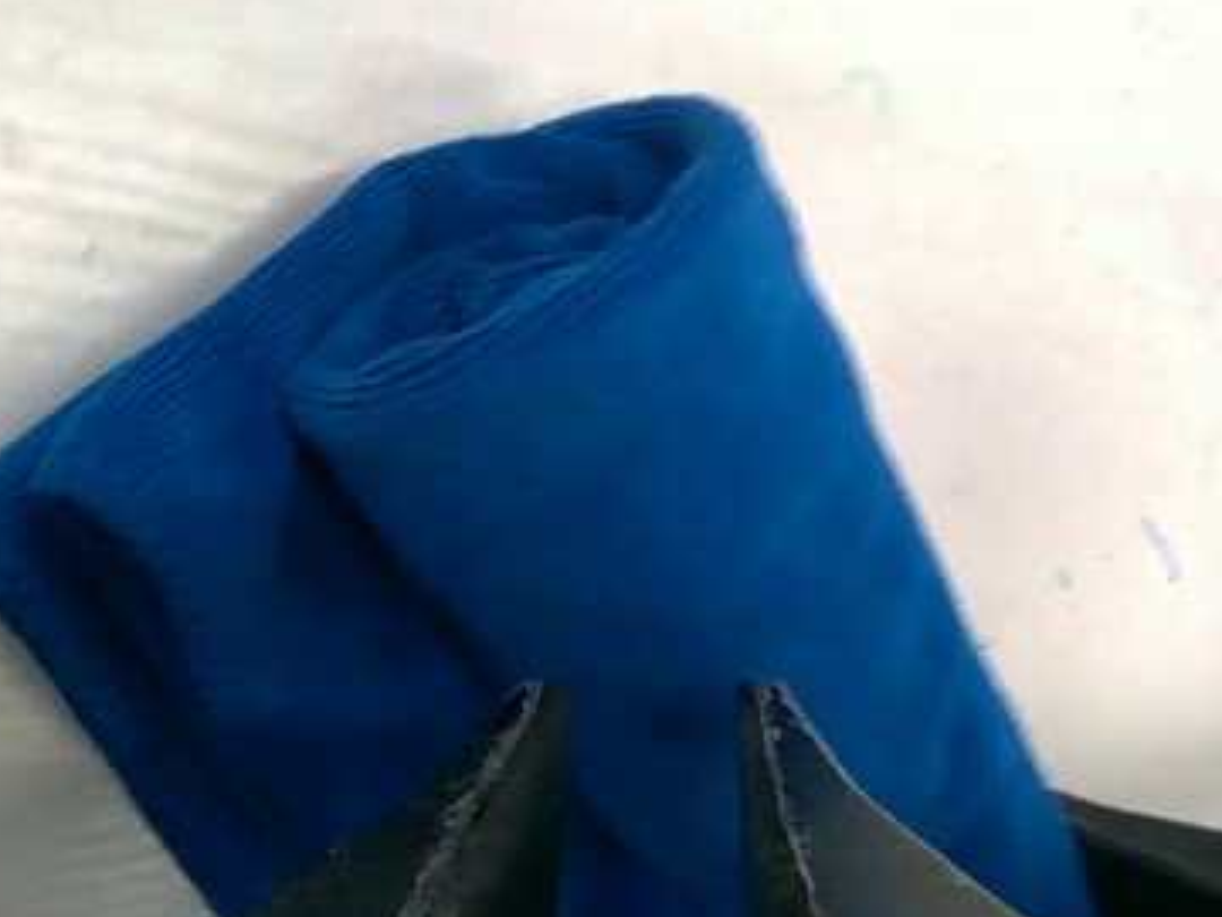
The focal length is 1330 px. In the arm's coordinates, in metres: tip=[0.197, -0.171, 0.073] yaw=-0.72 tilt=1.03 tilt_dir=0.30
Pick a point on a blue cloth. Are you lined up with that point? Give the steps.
Blue cloth: at (527, 419)
Spot straight below the gripper: (593, 684)
Gap right in the image ≈ -0.014 m
Gap up in the image ≈ 0.031 m
Image right, in the arm's axes = (cos(yaw), sin(yaw)) = (cos(-0.72), sin(-0.72)) = (0.752, -0.659)
Image up, in the arm's axes = (-sin(yaw), cos(yaw)) = (0.659, 0.752)
Move = gap right · image right + gap up · image up = -0.014 · (0.752, -0.659) + 0.031 · (0.659, 0.752) = (0.010, 0.033) m
New position = tip + move = (0.197, -0.171) + (0.010, 0.033) = (0.207, -0.138) m
Length of the move = √(0.010² + 0.033²) = 0.034 m
Lined up (within 0.02 m)? 0.034 ≥ 0.02, so no
